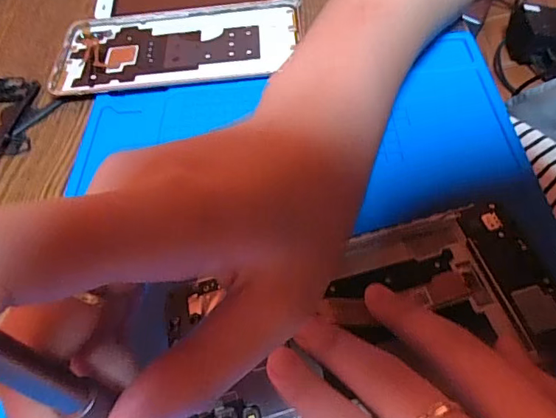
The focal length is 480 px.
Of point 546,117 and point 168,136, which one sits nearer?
point 168,136

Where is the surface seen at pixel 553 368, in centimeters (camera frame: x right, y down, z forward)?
(9.7, 5.6, 16.7)

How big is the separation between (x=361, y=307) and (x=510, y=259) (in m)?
0.064

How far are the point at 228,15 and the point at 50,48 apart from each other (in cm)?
12.5

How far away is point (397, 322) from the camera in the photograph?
173mm

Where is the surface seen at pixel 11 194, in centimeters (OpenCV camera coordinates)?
(-13.8, -0.8, 25.3)

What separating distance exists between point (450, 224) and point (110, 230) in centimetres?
15.7

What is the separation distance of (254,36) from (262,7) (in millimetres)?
26

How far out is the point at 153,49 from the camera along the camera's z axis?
30.7 cm

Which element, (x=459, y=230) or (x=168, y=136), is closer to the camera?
(x=459, y=230)

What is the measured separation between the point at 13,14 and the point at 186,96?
18.3 centimetres

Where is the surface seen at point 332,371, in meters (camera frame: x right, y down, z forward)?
(0.018, 0.053, 0.159)

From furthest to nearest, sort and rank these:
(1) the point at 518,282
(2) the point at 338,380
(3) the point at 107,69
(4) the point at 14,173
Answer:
1. (3) the point at 107,69
2. (4) the point at 14,173
3. (1) the point at 518,282
4. (2) the point at 338,380

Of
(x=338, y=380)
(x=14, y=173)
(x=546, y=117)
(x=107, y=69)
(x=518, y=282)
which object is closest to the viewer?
(x=338, y=380)

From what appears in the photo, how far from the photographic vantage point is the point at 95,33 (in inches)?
12.70

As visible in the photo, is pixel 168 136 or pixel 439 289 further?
pixel 168 136

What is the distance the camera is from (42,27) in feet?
1.129

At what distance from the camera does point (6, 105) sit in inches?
11.43

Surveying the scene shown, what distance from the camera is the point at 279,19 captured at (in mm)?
311

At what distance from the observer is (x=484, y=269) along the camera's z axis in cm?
19.1

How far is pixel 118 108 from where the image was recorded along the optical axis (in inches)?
11.00

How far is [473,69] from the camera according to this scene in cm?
26.8

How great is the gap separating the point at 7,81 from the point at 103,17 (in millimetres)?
75
